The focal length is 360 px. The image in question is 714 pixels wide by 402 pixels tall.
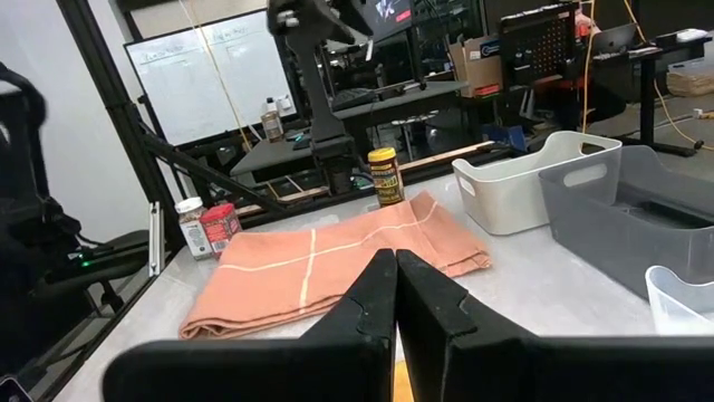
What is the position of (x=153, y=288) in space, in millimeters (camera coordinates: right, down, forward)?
(-352, 144, 597)

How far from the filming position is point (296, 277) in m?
0.49

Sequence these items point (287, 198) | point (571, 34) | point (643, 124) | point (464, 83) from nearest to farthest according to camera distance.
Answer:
point (287, 198) < point (464, 83) < point (571, 34) < point (643, 124)

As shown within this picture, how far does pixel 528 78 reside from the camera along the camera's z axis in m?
2.22

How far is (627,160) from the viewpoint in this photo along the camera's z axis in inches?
17.88

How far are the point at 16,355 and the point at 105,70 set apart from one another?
1.97 m

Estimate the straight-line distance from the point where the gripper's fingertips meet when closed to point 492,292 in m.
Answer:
0.31

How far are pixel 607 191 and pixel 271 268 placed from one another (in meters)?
0.47

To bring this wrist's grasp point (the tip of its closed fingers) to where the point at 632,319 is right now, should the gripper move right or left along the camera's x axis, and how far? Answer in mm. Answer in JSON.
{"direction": "right", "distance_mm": 215}

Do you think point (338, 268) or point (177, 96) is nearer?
point (338, 268)

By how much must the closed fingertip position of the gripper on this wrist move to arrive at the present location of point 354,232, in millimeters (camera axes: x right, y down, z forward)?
(-28, 31, 477)

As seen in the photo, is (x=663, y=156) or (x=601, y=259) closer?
(x=601, y=259)

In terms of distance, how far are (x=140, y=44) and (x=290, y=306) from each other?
3.41 m

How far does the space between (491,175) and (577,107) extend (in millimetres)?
2716

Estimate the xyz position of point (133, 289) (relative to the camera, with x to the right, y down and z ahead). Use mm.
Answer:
(-408, 154, 631)

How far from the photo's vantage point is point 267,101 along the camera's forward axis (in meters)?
3.18

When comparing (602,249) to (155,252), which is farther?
(155,252)

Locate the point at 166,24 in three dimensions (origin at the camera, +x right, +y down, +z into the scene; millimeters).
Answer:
(-1768, -1588, 3192)

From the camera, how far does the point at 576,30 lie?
2.16 m

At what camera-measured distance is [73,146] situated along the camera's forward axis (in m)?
3.04

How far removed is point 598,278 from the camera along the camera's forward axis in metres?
0.36

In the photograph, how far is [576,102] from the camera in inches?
108.82

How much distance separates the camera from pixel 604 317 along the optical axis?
312 millimetres

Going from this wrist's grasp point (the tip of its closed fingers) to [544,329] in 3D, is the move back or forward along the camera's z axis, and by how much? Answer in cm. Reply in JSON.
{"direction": "forward", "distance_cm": 20.7}

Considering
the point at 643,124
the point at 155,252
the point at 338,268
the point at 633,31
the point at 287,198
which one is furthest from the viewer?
the point at 643,124

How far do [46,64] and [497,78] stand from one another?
3443mm

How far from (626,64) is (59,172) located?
14.558 ft
